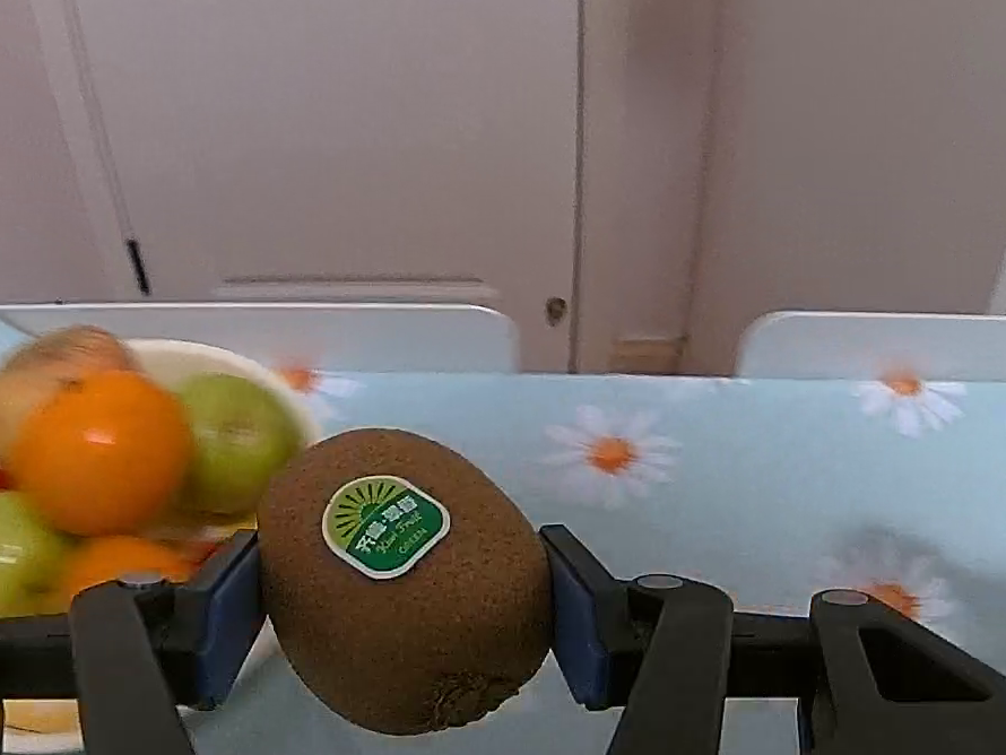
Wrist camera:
Q1. For the part of the light blue daisy-print cloth at x=754, y=478 to be deleted by the crop, which half of the frame should be trimmed off, left or right?
A1. Right

Q2. To push the light blue daisy-print cloth at x=754, y=478 off the farther of the photo's left and right edges, which side of it do I poke, left or right?
A2. Right

